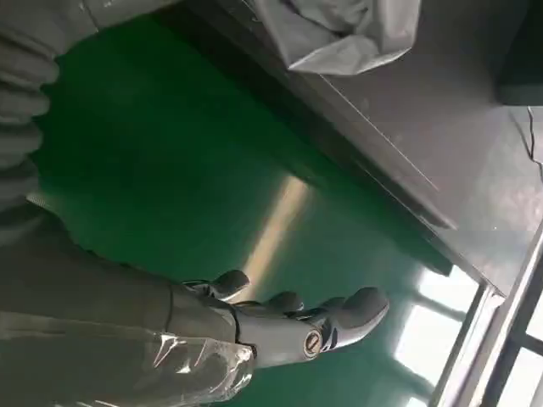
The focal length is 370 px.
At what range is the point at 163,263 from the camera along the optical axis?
29.7 cm

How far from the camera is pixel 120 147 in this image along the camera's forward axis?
0.263 meters

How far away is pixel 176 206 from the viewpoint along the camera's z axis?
0.295 meters

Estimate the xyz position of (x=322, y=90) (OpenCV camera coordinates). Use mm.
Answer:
(36, -80, 257)

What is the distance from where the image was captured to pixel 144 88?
0.265 meters

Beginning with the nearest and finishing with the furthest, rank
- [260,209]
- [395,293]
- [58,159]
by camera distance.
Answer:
[58,159], [260,209], [395,293]

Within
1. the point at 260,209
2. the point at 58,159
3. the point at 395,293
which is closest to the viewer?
the point at 58,159

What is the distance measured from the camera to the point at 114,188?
0.873 feet

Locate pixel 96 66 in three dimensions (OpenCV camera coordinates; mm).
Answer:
(-114, -90, 245)

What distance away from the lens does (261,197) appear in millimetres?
341

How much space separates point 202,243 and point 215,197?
0.041m

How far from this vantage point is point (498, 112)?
0.395 metres

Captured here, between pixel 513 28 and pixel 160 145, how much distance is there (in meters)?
0.393

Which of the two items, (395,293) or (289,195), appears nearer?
(289,195)

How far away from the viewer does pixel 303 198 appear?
37.1 cm

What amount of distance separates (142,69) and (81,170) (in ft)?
0.268

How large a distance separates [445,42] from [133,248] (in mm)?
320

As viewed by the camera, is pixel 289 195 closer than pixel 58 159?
No

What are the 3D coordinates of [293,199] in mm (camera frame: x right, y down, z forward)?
(23, -4, 363)

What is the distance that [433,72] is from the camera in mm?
322

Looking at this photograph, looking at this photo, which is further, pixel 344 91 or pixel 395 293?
pixel 395 293

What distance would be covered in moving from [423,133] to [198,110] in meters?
0.201

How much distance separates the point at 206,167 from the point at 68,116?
10.3 cm
